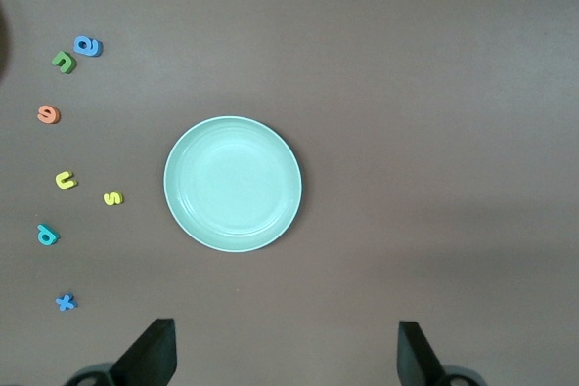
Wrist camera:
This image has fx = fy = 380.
I'm trying to aim at the blue plate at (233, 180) — tell me the sideways and up/down shift. Round it. Answer: 11 centimeters left and 3 centimeters up, then it's aligned.
how far forward along the tool axis is the blue plate relative to the finger tips
Round it. Answer: 41 centimeters from the fingertips.
